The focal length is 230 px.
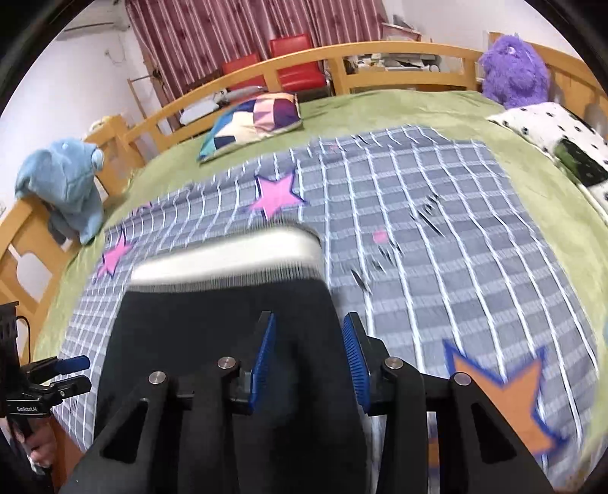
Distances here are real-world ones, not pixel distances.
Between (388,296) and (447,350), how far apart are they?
86mm

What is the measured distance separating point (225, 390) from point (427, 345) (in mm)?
192

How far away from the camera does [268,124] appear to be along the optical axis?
2.098 ft

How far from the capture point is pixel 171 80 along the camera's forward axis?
1580 millimetres

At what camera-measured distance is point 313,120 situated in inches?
26.82

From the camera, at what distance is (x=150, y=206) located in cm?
52.6

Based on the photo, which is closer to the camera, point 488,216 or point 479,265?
point 479,265

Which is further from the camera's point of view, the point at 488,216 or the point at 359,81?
the point at 359,81

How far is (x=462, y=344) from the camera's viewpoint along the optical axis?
0.583 ft

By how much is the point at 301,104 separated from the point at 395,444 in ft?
3.424

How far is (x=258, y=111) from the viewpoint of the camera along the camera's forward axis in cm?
66.3

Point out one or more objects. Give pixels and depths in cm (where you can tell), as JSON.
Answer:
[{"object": "pants", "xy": [212, 341], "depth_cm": 18.9}, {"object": "blue toy", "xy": [60, 182]}, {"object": "waistband", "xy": [228, 259]}, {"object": "bed rail", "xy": [23, 236]}]

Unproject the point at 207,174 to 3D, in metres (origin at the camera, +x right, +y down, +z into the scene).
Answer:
(-0.299, -0.249, 0.616)

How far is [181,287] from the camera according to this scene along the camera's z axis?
0.768 feet

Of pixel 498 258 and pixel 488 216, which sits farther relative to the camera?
pixel 488 216

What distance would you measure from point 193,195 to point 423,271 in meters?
0.469

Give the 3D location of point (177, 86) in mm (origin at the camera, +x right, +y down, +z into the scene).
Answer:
(-1357, -1782, 1640)

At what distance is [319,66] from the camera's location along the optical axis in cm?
153.1
